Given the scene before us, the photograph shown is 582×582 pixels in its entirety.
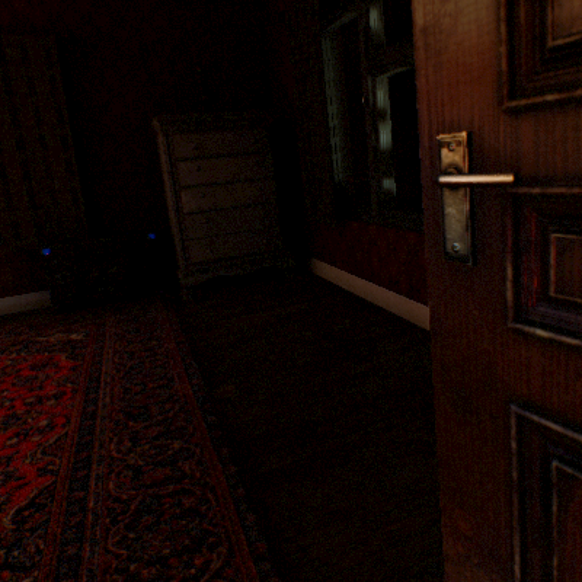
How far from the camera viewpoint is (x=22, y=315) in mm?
4622

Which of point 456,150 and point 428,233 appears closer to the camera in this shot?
point 456,150

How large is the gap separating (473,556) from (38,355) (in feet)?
10.5

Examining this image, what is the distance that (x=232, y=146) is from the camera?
14.0ft

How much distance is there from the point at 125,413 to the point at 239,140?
2745mm

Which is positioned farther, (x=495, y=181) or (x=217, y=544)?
(x=217, y=544)

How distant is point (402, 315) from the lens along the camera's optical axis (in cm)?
331

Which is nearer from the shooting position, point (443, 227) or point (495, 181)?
point (495, 181)

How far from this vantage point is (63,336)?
376 centimetres

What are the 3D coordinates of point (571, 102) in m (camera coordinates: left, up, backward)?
(-0.39, 0.27, -0.60)

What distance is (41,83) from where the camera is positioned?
13.9 ft

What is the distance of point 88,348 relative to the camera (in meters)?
3.45

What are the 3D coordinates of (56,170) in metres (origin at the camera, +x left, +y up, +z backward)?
(2.17, 1.15, -4.43)

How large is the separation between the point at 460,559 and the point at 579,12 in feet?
3.56

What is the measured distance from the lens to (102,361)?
3161 millimetres

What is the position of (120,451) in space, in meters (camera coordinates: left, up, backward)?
(0.72, -0.67, -2.14)

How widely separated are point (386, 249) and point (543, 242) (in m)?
2.67

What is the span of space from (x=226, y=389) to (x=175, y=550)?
1107 millimetres

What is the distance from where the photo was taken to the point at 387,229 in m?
3.27

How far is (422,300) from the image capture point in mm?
3033

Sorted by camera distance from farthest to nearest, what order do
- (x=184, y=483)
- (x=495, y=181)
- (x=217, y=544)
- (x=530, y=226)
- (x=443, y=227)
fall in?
(x=184, y=483)
(x=217, y=544)
(x=443, y=227)
(x=530, y=226)
(x=495, y=181)

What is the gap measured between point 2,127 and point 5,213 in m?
0.77

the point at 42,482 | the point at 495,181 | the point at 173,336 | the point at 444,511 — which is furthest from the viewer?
the point at 173,336
